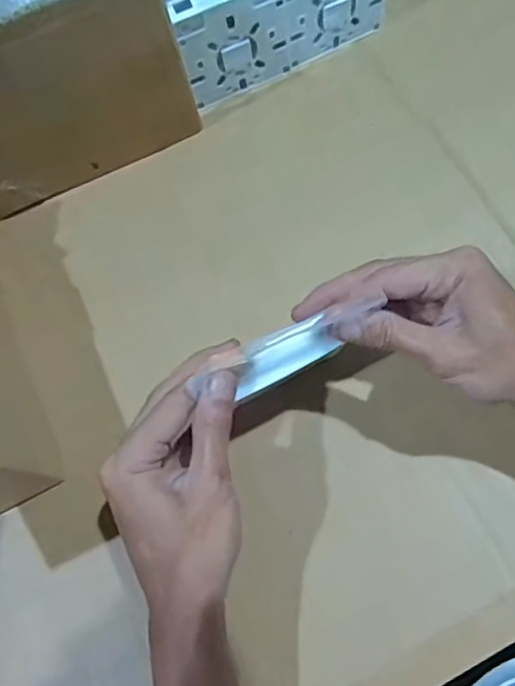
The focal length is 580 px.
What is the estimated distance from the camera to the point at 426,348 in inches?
11.89

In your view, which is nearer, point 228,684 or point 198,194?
point 228,684

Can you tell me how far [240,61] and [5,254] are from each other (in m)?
0.24

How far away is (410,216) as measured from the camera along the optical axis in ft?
1.52

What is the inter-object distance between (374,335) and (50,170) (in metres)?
0.30

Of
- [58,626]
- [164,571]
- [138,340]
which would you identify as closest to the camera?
[164,571]

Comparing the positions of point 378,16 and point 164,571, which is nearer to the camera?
point 164,571

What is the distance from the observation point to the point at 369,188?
47.8 centimetres

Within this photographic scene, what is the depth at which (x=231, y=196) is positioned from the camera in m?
0.49

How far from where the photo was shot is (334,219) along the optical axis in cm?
48.3

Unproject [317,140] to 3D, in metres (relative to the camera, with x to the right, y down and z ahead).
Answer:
(0.051, -0.168, 0.491)

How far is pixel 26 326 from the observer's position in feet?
1.56

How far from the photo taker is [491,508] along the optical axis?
1.205 feet

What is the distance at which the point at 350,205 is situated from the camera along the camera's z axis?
1.578ft

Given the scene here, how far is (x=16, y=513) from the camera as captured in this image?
0.41 metres

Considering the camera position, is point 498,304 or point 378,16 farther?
point 378,16

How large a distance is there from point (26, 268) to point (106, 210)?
0.08 meters

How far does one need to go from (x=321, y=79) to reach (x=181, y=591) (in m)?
0.41

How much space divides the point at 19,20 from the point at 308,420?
29.8 centimetres

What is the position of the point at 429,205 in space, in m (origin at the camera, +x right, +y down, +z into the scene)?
(0.136, -0.109, 0.457)

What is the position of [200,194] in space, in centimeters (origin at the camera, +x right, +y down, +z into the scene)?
(-4.6, -12.1, 48.7)

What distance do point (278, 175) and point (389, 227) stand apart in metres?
0.10

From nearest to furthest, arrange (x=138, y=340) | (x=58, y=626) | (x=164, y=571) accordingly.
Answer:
(x=164, y=571)
(x=58, y=626)
(x=138, y=340)
